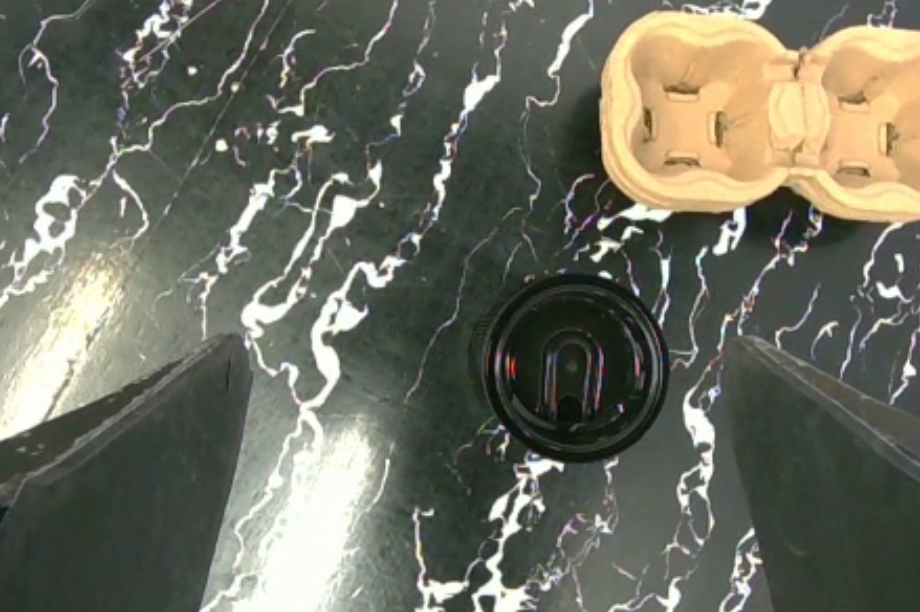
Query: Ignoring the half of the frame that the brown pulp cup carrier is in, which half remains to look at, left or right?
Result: left
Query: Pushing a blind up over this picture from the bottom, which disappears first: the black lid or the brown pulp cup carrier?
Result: the black lid
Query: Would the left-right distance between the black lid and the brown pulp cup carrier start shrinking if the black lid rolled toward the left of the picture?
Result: no
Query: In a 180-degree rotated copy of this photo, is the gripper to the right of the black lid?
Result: yes
